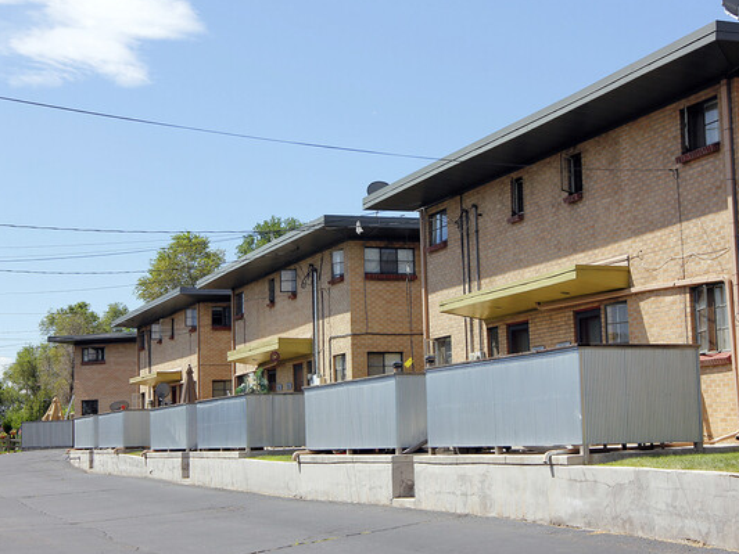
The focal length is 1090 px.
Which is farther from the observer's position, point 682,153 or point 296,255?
point 296,255

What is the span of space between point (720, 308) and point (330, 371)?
1478 centimetres

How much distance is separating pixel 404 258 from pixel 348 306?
7.01 ft

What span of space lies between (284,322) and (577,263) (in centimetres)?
1565

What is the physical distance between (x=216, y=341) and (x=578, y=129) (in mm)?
26378

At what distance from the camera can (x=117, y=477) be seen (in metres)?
34.8

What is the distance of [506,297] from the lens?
2016 centimetres

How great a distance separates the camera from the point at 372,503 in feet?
62.3

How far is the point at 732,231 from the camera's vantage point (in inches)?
637

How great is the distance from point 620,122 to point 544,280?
3.05 m

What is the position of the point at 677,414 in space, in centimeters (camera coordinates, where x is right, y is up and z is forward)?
(421, -189, 1493)

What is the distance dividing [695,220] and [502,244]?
5.99 metres

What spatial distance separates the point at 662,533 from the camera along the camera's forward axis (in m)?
11.9

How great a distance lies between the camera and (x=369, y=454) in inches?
788

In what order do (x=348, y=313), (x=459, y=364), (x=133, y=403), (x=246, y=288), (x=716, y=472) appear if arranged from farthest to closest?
(x=133, y=403) > (x=246, y=288) > (x=348, y=313) > (x=459, y=364) > (x=716, y=472)

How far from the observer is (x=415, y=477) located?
17712 mm

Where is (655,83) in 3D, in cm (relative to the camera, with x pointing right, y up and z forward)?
(443, 300, 1691)

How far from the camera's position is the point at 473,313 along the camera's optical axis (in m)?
22.7

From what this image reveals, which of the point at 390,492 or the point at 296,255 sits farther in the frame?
the point at 296,255

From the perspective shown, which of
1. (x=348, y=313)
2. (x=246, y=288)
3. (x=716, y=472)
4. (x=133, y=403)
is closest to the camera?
(x=716, y=472)

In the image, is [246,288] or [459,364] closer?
[459,364]

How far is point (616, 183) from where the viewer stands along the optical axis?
19044 millimetres

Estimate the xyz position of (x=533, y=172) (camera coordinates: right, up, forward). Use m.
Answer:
(3.25, 2.08, 21.66)
